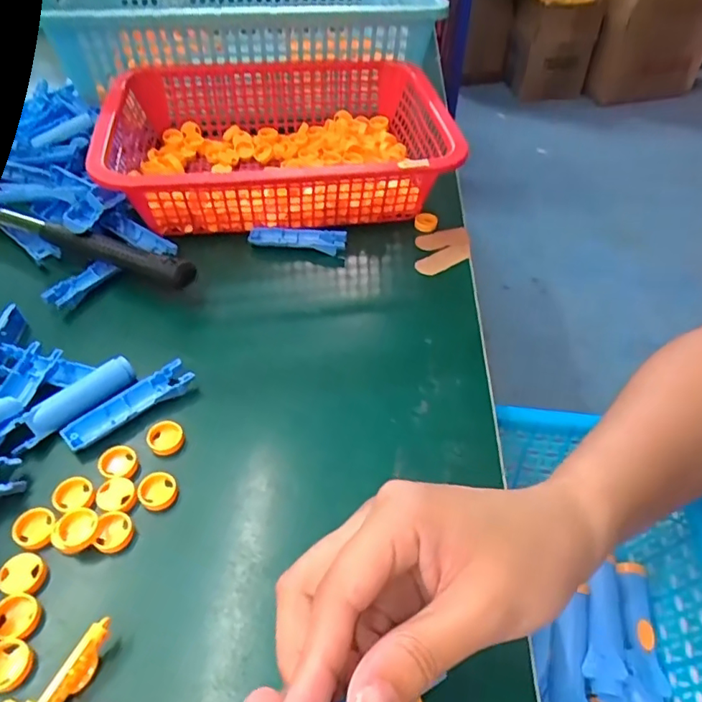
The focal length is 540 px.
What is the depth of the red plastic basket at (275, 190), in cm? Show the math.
Opposite edges: (85, 159), (463, 135)
Real span ~ 31.6 cm
Span in pixels = sqrt((463 - 85)**2 + (159 - 135)**2) = 379 px
Distance from the camera = focal length * real span / span in pixels = 540 * 31.6 / 379 = 45.0 cm
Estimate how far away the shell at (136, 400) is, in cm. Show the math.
Opposite edges: (66, 443), (189, 371)
Real span ~ 8.4 cm
Span in pixels = sqrt((189 - 66)**2 + (443 - 371)**2) = 143 px
Distance from the camera = focal length * real span / span in pixels = 540 * 8.4 / 143 = 31.7 cm
